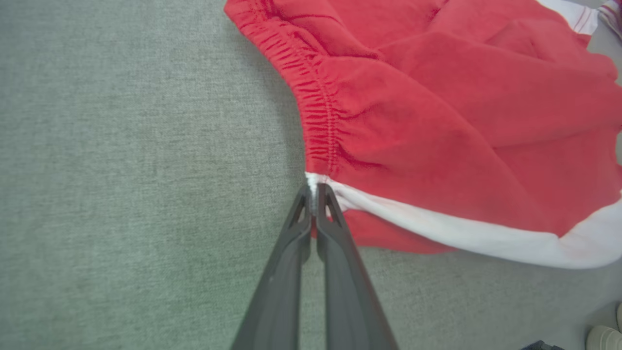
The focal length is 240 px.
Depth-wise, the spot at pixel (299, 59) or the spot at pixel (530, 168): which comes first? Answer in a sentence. I'd say the spot at pixel (299, 59).
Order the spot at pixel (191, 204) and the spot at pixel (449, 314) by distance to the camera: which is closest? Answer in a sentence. The closer one is the spot at pixel (191, 204).
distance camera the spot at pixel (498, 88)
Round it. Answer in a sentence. It's about 0.12 metres away.
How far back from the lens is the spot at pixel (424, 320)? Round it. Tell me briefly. Close to 0.13 metres.
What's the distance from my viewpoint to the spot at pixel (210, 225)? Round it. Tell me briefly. Around 0.11 metres.
